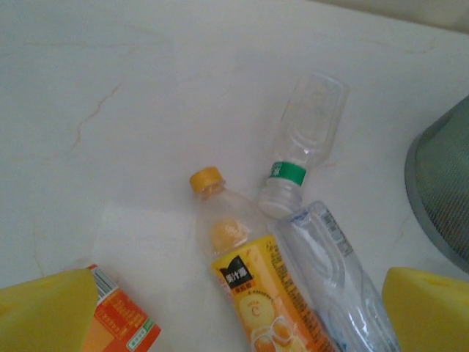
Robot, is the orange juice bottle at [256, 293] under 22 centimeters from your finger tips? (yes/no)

Yes

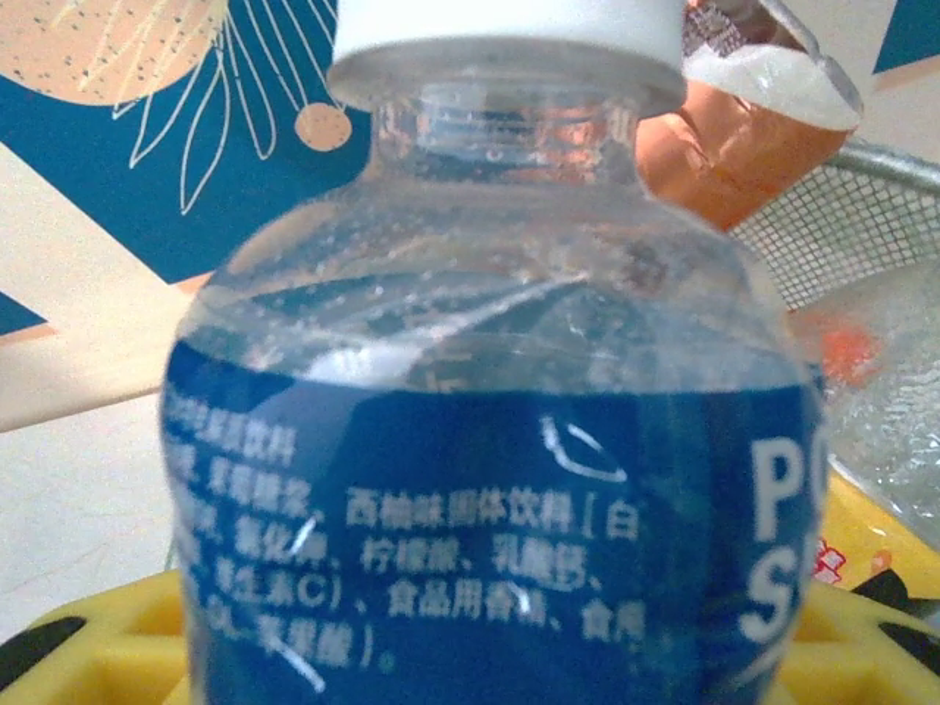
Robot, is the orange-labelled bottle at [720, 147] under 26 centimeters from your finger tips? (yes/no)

Yes

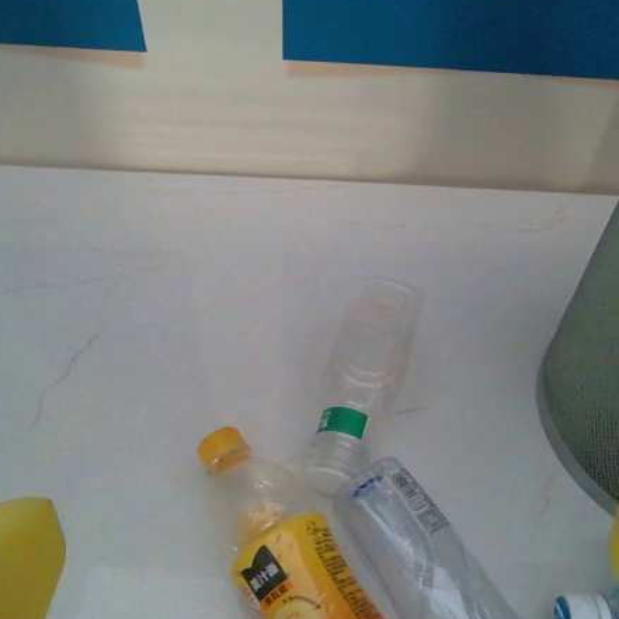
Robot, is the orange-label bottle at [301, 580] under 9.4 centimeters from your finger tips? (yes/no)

No

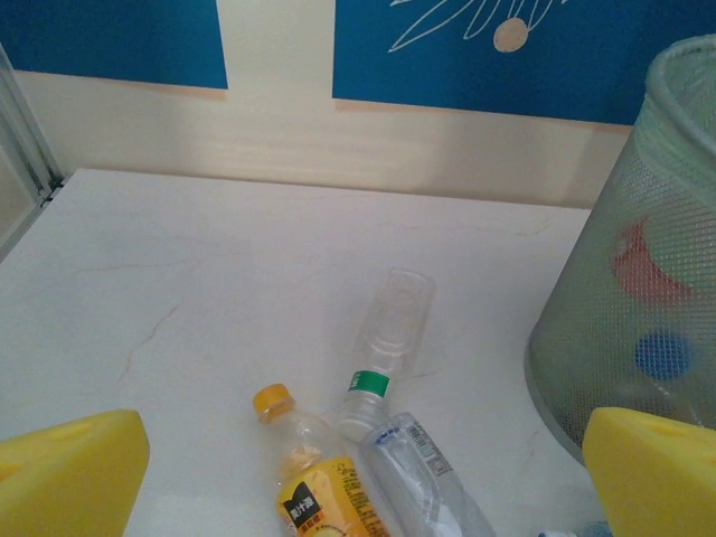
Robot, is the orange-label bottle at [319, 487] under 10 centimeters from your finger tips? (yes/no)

No

